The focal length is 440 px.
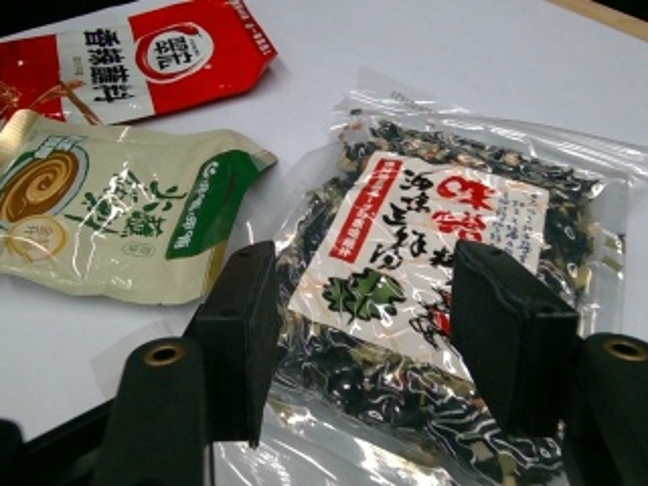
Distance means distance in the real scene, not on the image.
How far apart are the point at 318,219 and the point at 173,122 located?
15.3 centimetres

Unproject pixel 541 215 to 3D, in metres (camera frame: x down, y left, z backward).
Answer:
(-0.014, -0.111, -0.223)

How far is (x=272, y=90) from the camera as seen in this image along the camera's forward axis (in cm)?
32.9

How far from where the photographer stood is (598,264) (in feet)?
0.677

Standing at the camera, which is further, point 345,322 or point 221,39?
point 221,39

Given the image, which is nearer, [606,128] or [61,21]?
[606,128]

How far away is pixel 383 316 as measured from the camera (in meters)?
0.191

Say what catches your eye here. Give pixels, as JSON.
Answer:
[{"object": "clear seaweed bag", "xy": [446, 264]}]

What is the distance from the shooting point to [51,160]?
265 millimetres

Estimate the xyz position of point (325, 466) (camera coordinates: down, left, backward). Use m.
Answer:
(0.081, 0.000, -0.159)

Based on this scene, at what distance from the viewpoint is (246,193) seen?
0.264 meters

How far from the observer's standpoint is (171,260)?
227 millimetres

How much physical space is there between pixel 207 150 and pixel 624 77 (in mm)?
305

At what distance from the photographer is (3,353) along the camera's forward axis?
208 mm

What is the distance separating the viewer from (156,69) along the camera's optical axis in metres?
0.344

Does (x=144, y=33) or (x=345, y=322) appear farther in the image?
(x=144, y=33)

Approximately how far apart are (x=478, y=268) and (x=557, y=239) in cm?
15.3

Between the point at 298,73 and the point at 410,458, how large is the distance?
0.926 ft
